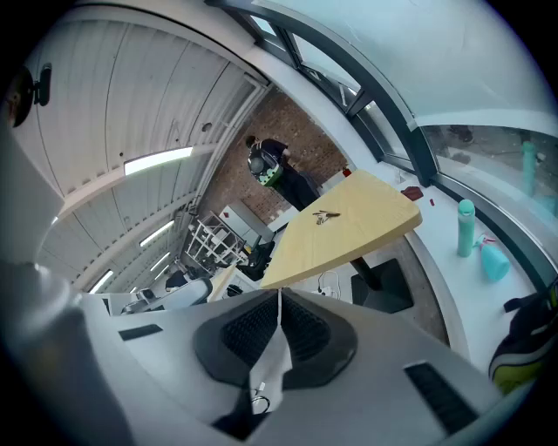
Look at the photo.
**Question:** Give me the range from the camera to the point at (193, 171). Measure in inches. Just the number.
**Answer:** 123.6

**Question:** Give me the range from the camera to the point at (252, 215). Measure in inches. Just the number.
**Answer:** 144.4

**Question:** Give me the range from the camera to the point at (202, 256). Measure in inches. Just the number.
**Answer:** 197.9

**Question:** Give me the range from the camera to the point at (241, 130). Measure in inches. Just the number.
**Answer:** 104.1

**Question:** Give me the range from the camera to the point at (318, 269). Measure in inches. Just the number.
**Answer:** 15.0

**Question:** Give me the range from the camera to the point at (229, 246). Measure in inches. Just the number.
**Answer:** 177.8

